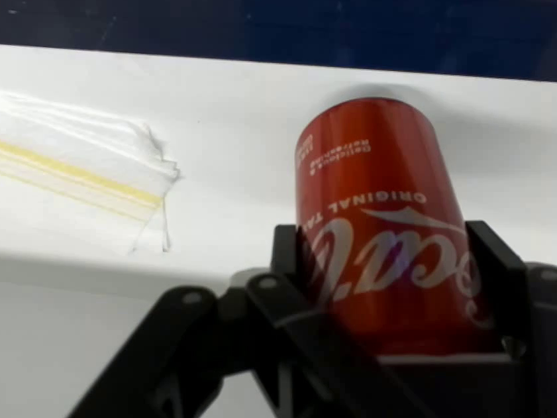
1. the can at x=373, y=163 further from lens than the white cabinet floor at x=234, y=137
Answer yes or no.
No.
2. For the point at x=83, y=299 and the point at x=151, y=200, whose distance to the camera is larger?
The point at x=83, y=299.
3. I'm wondering how far the white cabinet floor at x=234, y=137 is from the can at x=373, y=163. (in mm)
97 mm.
